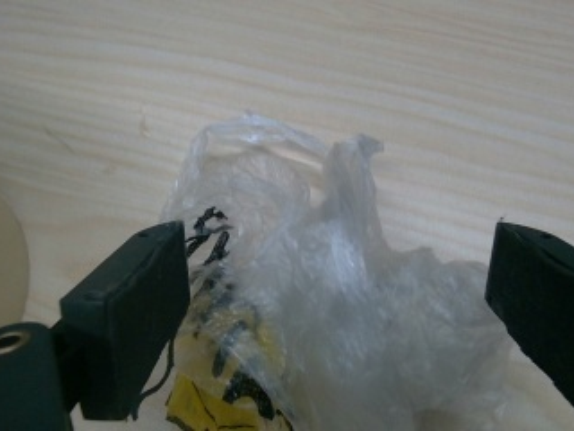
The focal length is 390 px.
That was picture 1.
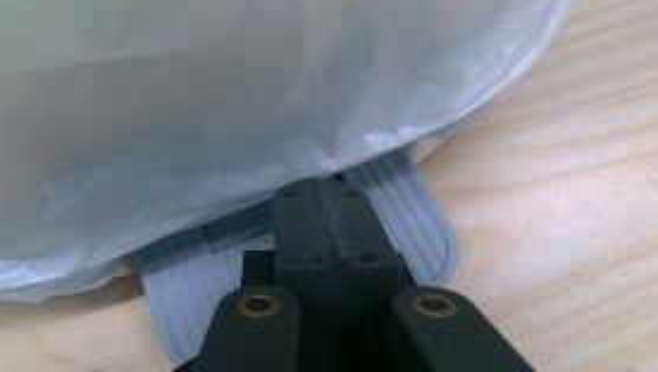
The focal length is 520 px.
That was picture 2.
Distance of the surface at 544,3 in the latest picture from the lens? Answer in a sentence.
The surface at 544,3 in the latest picture sits 9.5 centimetres from the camera.
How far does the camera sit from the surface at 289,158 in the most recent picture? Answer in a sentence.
The depth of the surface at 289,158 in the most recent picture is 10.0 centimetres.
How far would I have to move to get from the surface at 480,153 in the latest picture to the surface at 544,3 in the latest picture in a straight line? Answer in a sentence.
A straight line from the surface at 480,153 in the latest picture to the surface at 544,3 in the latest picture would be 5.5 centimetres long.
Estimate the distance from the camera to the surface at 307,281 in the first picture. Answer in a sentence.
The image puts the surface at 307,281 in the first picture at a depth of 12.5 centimetres.
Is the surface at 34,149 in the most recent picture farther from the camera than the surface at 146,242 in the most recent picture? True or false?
False.
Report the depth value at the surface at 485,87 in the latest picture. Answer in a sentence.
The range from the camera to the surface at 485,87 in the latest picture is 10.1 centimetres.
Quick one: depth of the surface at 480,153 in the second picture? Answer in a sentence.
The surface at 480,153 in the second picture sits 14.5 centimetres from the camera.
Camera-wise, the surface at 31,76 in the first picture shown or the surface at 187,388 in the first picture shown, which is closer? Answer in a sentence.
Depth-wise, of the surface at 31,76 in the first picture shown and the surface at 187,388 in the first picture shown, the nearer is the surface at 187,388 in the first picture shown.
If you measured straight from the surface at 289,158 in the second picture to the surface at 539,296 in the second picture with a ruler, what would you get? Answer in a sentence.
Going straight from the surface at 289,158 in the second picture to the surface at 539,296 in the second picture covers 6.4 centimetres.
